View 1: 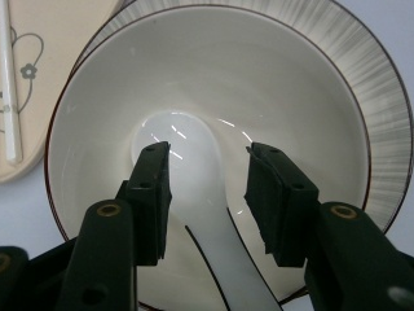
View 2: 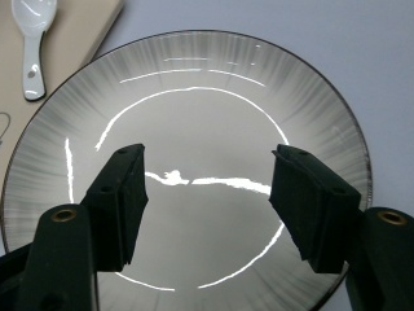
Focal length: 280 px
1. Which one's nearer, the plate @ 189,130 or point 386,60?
the plate @ 189,130
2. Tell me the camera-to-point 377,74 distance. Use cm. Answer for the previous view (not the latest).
16.0 centimetres
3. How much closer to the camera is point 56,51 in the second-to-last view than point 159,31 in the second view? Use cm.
5.3 centimetres
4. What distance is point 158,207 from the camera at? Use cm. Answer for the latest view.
16.0 centimetres
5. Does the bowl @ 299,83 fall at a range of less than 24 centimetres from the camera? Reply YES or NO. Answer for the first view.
YES
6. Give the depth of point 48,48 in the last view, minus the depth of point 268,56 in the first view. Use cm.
10.9 centimetres
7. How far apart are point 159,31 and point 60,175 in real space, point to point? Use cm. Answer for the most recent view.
14.7 centimetres
